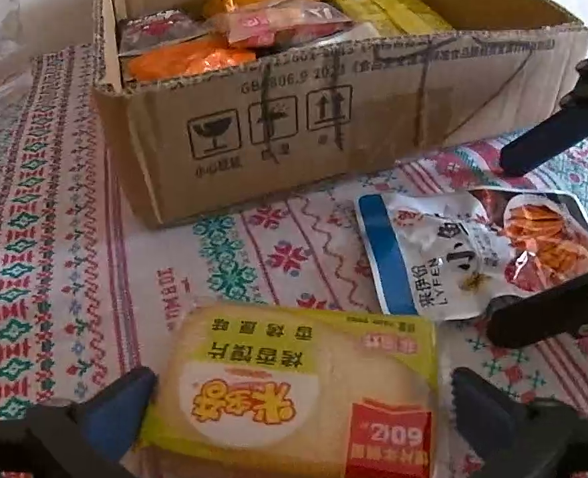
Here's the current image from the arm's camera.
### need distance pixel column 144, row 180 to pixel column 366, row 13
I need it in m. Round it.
0.23

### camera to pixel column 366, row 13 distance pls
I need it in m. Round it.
0.33

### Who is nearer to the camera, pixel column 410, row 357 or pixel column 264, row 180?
pixel column 410, row 357

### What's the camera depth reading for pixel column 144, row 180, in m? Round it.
0.19

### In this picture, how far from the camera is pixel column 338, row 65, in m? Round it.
0.19

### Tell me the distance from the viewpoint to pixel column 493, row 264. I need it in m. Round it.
0.18

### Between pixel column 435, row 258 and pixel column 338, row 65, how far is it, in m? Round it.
0.08

